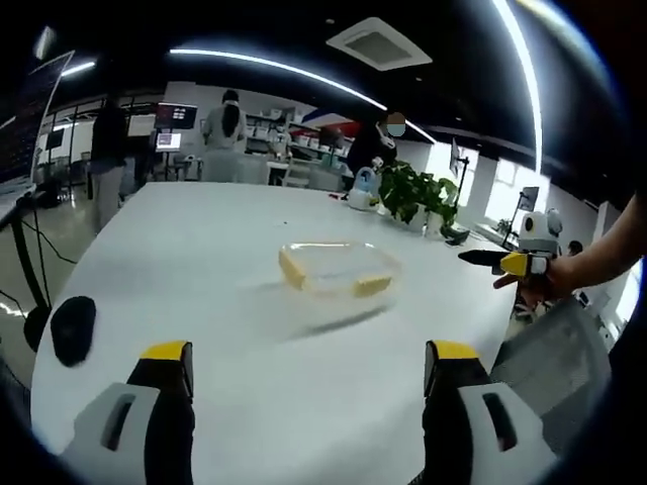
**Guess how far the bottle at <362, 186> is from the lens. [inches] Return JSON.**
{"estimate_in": 39.5}

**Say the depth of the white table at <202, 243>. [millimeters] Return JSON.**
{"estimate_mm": 391}

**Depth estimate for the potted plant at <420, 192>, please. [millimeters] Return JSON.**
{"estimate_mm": 781}

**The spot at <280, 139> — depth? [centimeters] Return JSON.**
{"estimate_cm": 464.1}

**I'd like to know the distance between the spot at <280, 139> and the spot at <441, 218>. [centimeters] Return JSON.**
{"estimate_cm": 474.3}

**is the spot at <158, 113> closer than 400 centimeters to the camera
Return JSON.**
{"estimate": true}

